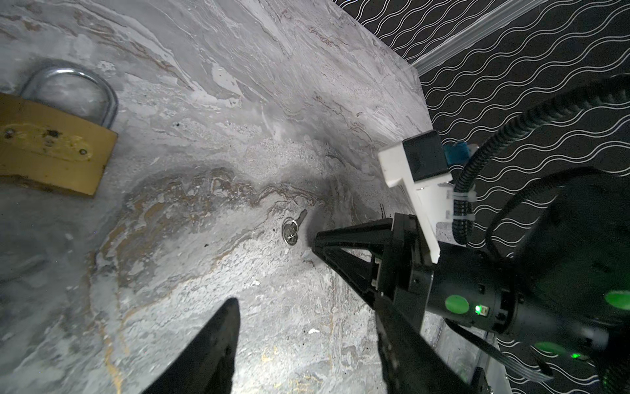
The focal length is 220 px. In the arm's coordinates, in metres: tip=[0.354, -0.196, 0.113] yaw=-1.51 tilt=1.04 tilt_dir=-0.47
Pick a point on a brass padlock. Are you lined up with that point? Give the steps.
Brass padlock: at (55, 149)
Spot straight below the gripper: (217, 297)
Offset right in the image ~ -0.103 m
Offset up in the image ~ 0.073 m
Image right, in the arm's axes = (cos(yaw), sin(yaw)) = (cos(-1.51), sin(-1.51)) = (0.061, -0.998)
Image up, in the arm's axes = (-sin(yaw), cos(yaw)) = (0.998, 0.061)
Move = offset right * image right + offset up * image up = -0.103 * (0.061, -0.998) + 0.073 * (0.998, 0.061) = (0.067, 0.107) m
Target = tip + move = (0.354, -0.196) + (0.067, 0.107) = (0.421, -0.089) m
Distance to move = sqrt(0.067**2 + 0.107**2) = 0.126 m
Lined up (within 0.02 m)? 0.126 >= 0.02, so no
